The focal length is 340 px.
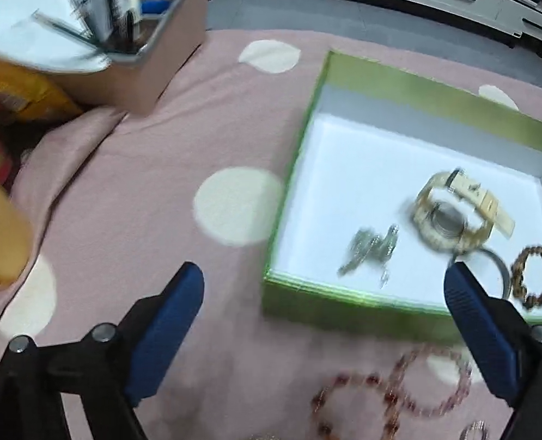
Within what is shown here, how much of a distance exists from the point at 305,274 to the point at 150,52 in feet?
0.735

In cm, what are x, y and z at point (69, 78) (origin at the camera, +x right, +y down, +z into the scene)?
(-18.3, -11.4, 23.8)

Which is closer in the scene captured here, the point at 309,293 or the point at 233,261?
the point at 309,293

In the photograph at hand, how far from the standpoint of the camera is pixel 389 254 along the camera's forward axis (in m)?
0.235

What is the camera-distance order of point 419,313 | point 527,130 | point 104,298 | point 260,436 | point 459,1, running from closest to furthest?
point 419,313 → point 260,436 → point 104,298 → point 527,130 → point 459,1

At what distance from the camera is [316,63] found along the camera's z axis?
355 millimetres

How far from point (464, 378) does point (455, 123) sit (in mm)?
228

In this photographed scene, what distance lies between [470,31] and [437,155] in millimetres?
1889

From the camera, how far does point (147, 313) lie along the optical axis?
8.7 centimetres

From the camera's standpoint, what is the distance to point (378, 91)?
0.271m

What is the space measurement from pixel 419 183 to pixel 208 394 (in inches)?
9.44

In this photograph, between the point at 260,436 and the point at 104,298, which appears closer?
the point at 260,436

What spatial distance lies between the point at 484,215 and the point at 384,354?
0.117m

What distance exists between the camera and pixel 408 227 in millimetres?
251

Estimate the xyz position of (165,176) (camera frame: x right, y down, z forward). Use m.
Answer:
(-0.086, -0.033, 0.262)

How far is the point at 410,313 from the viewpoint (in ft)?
0.486

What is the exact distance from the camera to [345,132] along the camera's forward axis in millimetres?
300

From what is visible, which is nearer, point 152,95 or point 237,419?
point 237,419

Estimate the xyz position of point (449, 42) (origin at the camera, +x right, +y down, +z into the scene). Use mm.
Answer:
(914, -913, 1379)

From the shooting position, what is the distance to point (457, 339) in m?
0.187

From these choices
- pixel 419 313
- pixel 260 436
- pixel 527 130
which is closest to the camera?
pixel 419 313

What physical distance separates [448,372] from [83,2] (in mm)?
439

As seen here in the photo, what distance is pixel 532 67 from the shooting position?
1.417 meters
